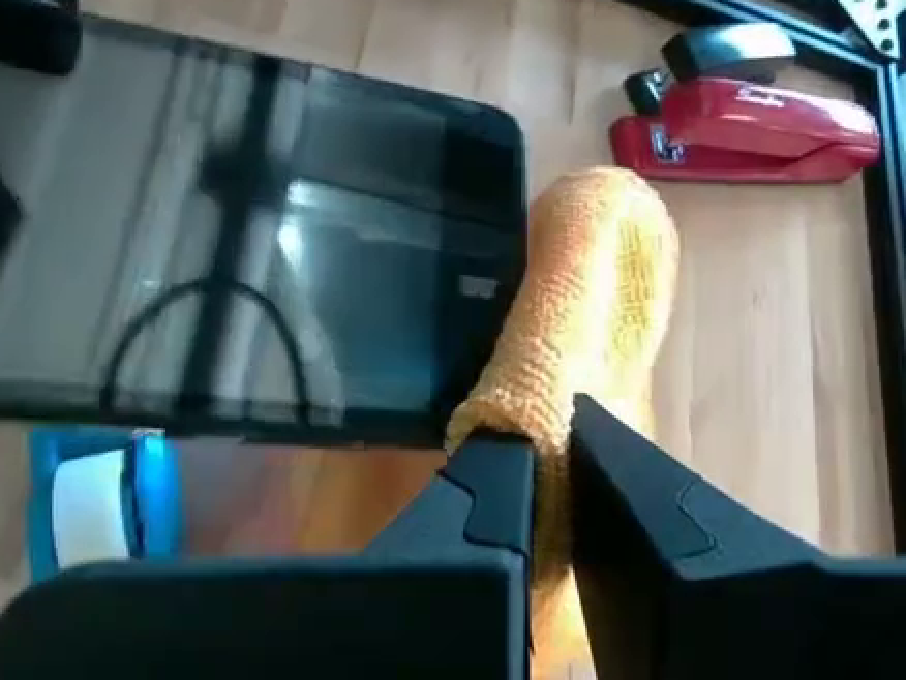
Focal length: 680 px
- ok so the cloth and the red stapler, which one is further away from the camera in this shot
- the red stapler
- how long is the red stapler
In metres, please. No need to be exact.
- 0.18 m
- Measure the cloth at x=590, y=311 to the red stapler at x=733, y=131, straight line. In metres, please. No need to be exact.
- 0.32 m
